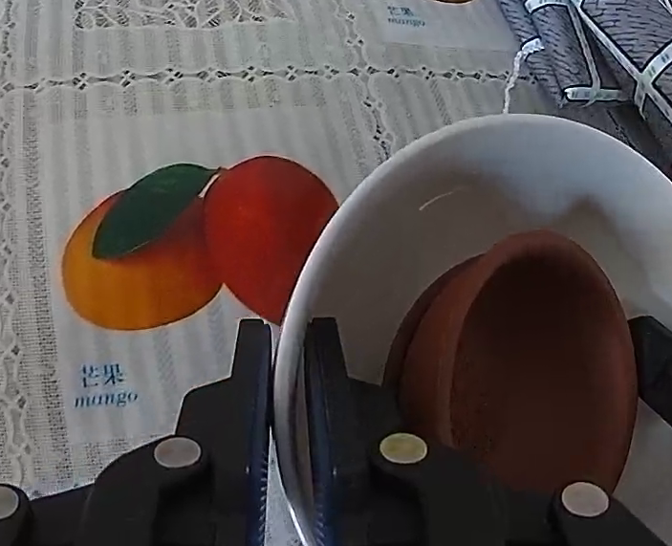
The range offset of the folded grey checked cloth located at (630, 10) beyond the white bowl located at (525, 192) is 52 mm.
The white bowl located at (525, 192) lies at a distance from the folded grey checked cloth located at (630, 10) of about 114 mm.
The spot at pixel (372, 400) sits 94 mm from the camera.
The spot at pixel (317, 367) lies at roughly 96 mm from the camera.
